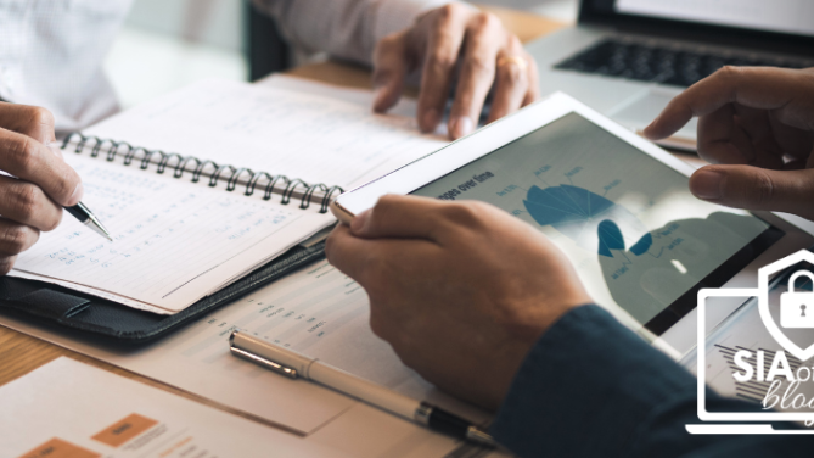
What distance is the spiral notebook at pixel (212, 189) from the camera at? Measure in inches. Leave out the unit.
19.8
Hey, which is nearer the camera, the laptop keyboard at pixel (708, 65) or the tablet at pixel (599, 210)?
tablet
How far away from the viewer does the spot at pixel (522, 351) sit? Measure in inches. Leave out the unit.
13.7
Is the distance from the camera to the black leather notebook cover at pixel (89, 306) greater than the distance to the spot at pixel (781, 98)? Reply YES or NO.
NO
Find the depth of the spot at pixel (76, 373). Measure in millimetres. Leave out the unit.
374
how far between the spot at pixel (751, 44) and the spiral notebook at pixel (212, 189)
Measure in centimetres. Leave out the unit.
42.2
